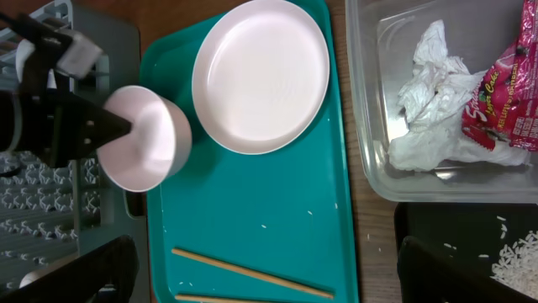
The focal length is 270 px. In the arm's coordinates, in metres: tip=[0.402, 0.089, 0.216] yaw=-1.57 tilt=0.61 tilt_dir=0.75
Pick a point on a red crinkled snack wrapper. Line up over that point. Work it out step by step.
Red crinkled snack wrapper: pixel (499, 110)
Where the gripper would land: (355, 184)
Error right in the picture ≈ 0.111 m
Error up in the picture ≈ 0.066 m
Picture right, in the arm's axes = (cos(yaw), sin(yaw)) = (cos(-1.57), sin(-1.57)) = (0.001, -1.000)
Picture up, in the arm's axes = (-sin(yaw), cos(yaw)) = (1.000, 0.001)
Move = error right × picture right + error up × picture up = 0.111 × (0.001, -1.000) + 0.066 × (1.000, 0.001) = (0.066, -0.111) m
Goal = tip + move = (0.402, 0.089) + (0.066, -0.111) = (0.468, -0.022) m
Distance to move = √(0.066² + (-0.111)²) = 0.129 m
Already lined up (within 0.02 m)? 0.129 ≥ 0.02, so no
